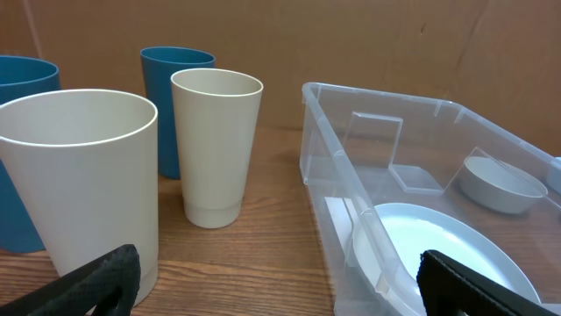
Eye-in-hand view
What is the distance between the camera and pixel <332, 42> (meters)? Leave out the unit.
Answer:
0.539
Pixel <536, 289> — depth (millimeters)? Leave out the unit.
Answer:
323
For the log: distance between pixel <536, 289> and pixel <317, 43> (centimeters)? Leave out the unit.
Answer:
48.2
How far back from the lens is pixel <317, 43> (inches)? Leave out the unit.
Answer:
21.2
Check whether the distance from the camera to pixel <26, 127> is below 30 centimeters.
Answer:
yes
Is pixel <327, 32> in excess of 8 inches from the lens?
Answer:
yes
